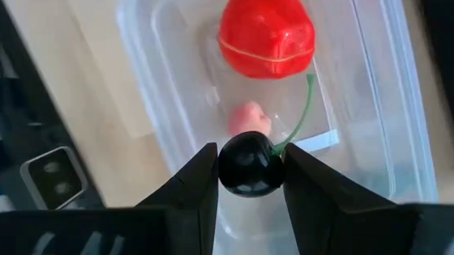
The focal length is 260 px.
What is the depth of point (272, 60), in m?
0.146
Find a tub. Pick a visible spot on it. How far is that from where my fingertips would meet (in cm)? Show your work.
Where the fingertips would meet: at (253, 155), depth ≈ 10.9 cm
Tub: at (138, 20), depth ≈ 20.4 cm
Ahead = object depth − fingertip depth = 20.4 − 10.9 = 9.5 cm
Right of the fingertips ≈ -8.0 cm
Down from the fingertips ≈ -8.8 cm
Straight-line distance = √(ahead² + right² + down²) = √(9.5² + (-8.0)² + (-8.8)²) = 15.2 cm
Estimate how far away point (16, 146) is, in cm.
19.2
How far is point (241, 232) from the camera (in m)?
0.231
